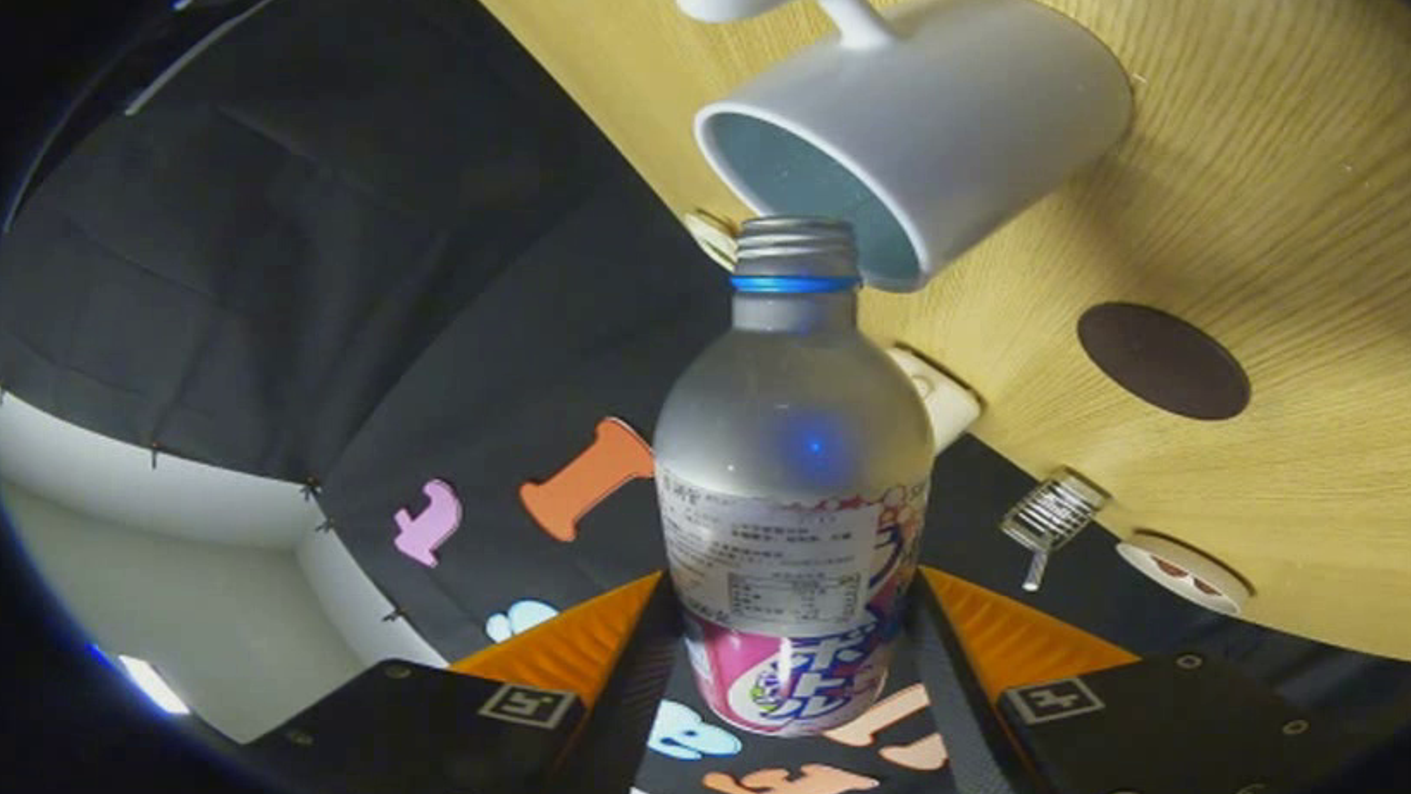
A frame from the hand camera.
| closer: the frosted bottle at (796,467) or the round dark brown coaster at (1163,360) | The frosted bottle. |
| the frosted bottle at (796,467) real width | 5.7 centimeters. |
